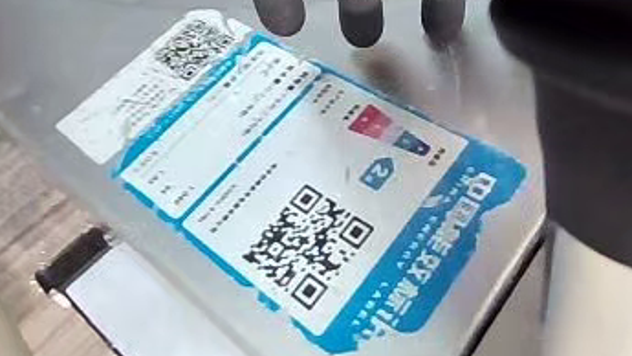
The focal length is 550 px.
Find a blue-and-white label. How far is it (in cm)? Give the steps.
Pixel: (326, 195)
Opposite edges: (244, 282), (375, 92)
Span in pixels = √((375 − 244)² + (282 − 92)²) = 231 px
Physical span ≈ 6.0 cm
Depth = focal length × physical span / span in pixels = 550 × 6.0 / 231 = 14.3 cm
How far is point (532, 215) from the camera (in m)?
0.121
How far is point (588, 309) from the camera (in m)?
0.068
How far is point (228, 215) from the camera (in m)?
0.138
